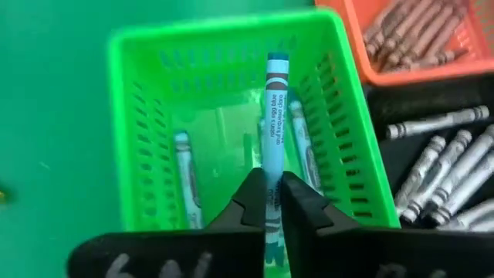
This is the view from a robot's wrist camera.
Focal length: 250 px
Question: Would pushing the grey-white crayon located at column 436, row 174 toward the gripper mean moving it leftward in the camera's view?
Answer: yes

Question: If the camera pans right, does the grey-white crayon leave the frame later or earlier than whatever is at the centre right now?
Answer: later

